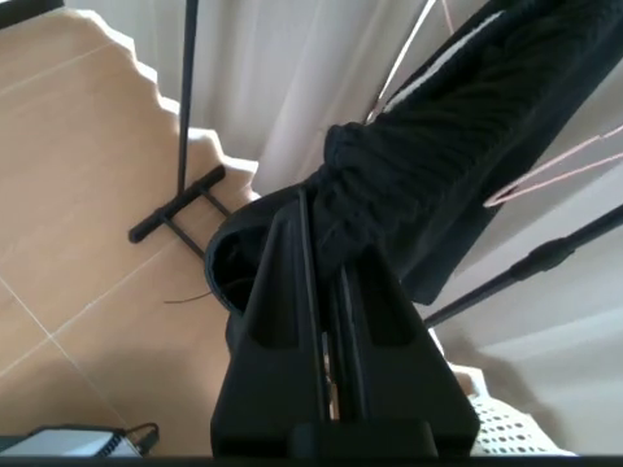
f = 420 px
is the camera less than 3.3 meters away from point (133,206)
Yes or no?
Yes
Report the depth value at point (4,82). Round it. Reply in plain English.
Roughly 1.5 meters from the viewpoint.
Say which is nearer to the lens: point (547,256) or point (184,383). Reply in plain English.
Closer: point (547,256)
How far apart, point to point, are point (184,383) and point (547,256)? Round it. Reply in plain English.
Straight line: 1.0 meters.
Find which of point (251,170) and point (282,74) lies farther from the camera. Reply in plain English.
It's point (251,170).
